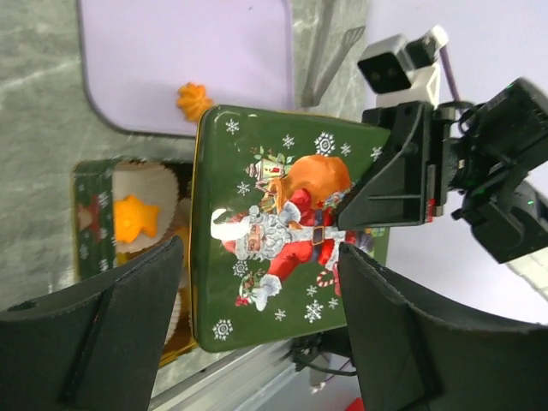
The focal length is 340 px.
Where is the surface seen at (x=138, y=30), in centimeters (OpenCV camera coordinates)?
(-12.1, -16.0, 29.9)

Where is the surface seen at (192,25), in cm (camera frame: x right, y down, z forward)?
(-8.5, -19.2, 34.9)

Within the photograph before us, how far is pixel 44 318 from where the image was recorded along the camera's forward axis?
6.2 cm

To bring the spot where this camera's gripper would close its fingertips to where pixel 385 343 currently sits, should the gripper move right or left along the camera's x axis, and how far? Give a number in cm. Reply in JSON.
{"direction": "right", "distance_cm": 3.5}

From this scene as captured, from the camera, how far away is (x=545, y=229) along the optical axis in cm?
31.3

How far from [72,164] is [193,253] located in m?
0.13

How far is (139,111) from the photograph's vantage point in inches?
11.86

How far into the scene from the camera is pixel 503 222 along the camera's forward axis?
31.5cm

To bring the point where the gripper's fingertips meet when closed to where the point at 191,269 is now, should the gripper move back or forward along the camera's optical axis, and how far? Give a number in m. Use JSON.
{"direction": "forward", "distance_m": 0.078}

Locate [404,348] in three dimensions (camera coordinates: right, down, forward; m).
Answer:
(0.029, 0.031, 0.074)

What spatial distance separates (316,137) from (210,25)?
221 mm

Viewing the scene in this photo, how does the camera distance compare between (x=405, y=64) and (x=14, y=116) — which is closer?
(x=14, y=116)

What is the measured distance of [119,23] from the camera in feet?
0.93

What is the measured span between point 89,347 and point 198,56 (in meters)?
0.34

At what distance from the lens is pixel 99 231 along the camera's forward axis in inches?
9.41

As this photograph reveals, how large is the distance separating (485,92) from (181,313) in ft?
2.46

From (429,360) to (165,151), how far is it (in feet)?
1.02

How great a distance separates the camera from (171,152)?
13.30 inches

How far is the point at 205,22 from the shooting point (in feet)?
1.20

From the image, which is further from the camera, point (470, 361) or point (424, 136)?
point (424, 136)

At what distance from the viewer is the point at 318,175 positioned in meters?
0.25

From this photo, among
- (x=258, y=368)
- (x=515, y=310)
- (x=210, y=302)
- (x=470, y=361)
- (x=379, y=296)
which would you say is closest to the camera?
(x=470, y=361)

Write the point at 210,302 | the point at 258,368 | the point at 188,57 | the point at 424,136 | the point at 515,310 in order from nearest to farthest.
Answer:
the point at 210,302 → the point at 424,136 → the point at 188,57 → the point at 258,368 → the point at 515,310

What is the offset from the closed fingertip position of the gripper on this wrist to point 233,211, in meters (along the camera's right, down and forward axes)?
(-0.020, -0.015, 0.074)

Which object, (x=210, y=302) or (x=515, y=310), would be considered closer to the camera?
(x=210, y=302)

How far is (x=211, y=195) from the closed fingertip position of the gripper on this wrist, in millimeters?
78

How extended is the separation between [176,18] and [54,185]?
203 mm
